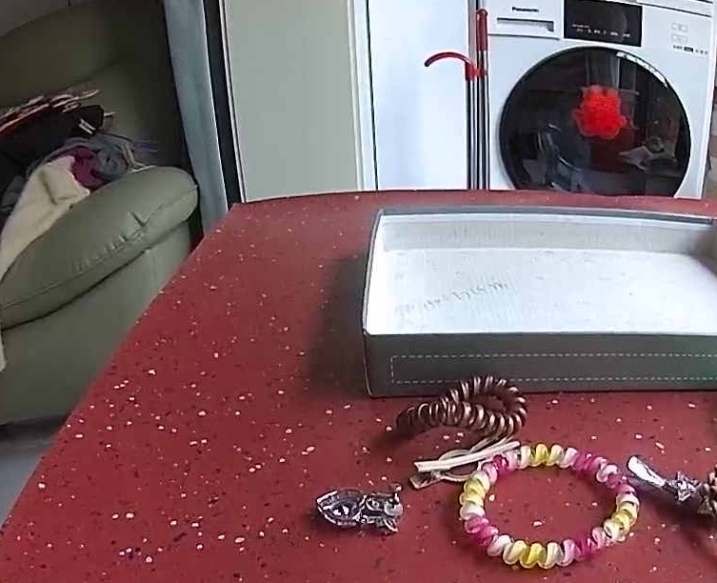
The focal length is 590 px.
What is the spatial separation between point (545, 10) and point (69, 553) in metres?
1.435

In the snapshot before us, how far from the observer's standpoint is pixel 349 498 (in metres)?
0.218

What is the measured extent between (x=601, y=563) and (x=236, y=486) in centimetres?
15.6

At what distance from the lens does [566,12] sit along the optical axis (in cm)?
125.8

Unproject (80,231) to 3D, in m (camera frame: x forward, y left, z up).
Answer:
(0.980, 0.497, 0.131)

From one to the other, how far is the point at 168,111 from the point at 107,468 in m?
1.337

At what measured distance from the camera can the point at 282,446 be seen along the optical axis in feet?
0.866

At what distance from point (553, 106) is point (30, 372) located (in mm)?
1306

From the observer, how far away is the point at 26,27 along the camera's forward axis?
1486 mm

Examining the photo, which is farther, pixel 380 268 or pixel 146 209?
pixel 146 209

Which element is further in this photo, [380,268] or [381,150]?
[381,150]

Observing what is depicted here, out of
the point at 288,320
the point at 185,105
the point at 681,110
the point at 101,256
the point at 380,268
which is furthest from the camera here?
the point at 681,110

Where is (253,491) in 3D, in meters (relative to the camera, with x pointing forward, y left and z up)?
(0.239, 0.046, -0.084)

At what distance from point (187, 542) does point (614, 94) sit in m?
1.436

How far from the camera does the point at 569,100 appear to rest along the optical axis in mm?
1344

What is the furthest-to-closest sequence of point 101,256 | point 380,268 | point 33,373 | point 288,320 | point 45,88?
point 45,88, point 33,373, point 101,256, point 380,268, point 288,320

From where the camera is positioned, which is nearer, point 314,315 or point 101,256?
point 314,315

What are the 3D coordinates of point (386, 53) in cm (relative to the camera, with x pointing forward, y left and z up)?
(140.6, -5.7, 60.9)

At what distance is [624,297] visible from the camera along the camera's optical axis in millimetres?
368

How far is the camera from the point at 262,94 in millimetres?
1175

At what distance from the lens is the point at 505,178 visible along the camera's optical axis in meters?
1.454

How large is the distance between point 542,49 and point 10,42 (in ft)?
4.919

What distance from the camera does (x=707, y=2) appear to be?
1.171 meters
